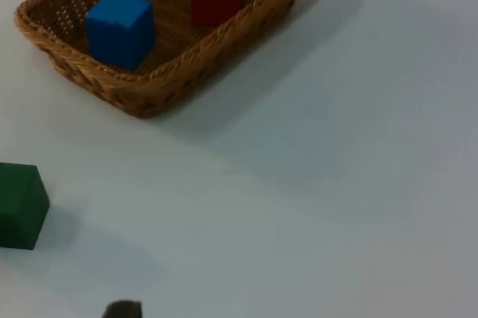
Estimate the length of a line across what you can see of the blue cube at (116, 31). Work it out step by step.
Real span ≈ 6.8 cm
Opposite edges: (86, 31), (154, 31)
Span in the image = 154 − 86 = 68 px
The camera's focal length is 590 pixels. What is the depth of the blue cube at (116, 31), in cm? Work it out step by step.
Distance = focal length × real span ÷ span in the image = 590 × 6.8 ÷ 68 = 59.0 cm
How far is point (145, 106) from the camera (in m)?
0.545
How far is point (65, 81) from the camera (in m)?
0.607
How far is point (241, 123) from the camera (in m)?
0.549
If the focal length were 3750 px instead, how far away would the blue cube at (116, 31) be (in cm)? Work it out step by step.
Distance = focal length × real span ÷ span in the image = 3750 × 6.8 ÷ 68 = 375.0 cm
